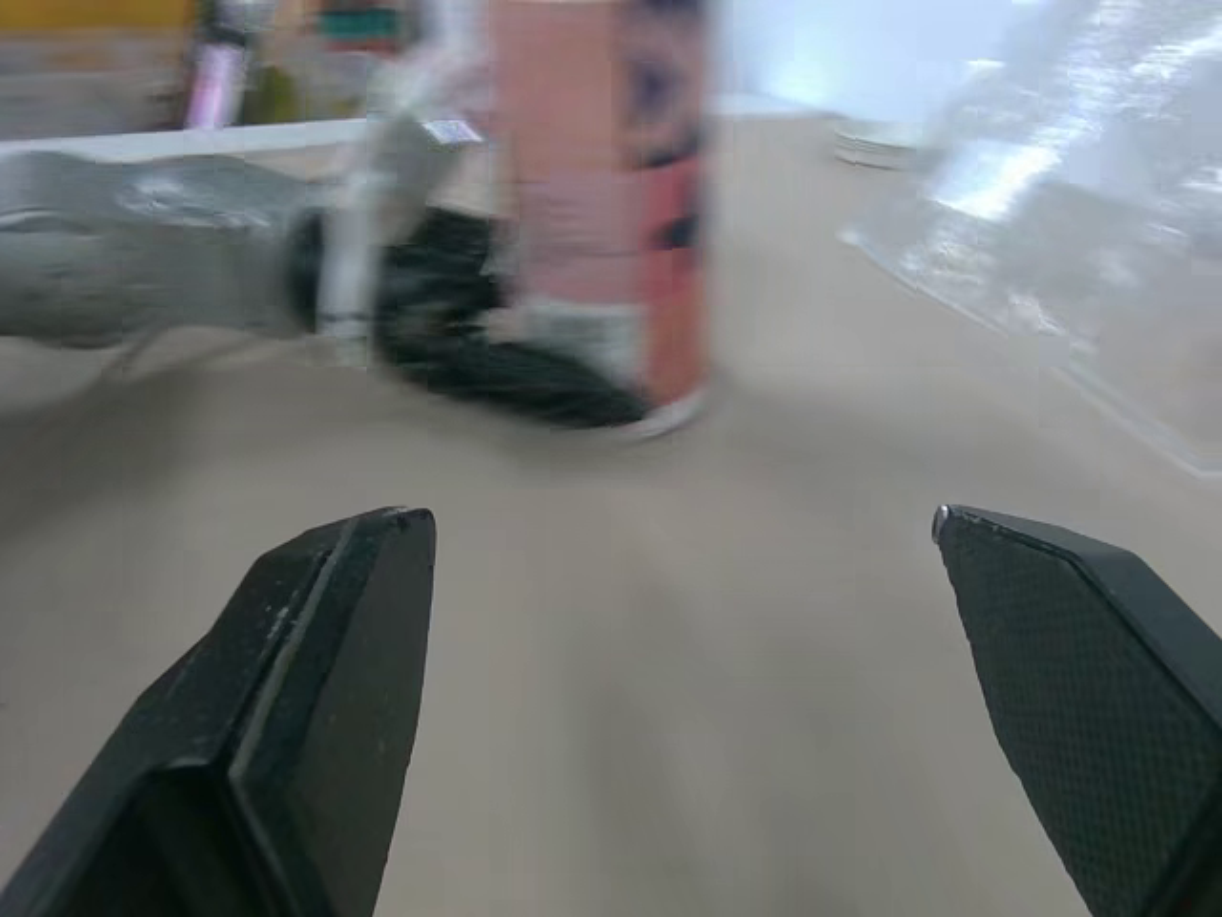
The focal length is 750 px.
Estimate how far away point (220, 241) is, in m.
0.27
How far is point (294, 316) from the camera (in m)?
0.29
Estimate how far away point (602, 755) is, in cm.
16.0
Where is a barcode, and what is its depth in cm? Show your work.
Pixel: (600, 335)
Opposite edges: (529, 335), (641, 344)
Apparent size = √((641 - 529)² + (344 - 335)²) = 112 px
Physical size ≈ 3.9 cm
Distance = focal length × physical size / apparent size = 750 × 3.9 / 112 = 26.1 cm
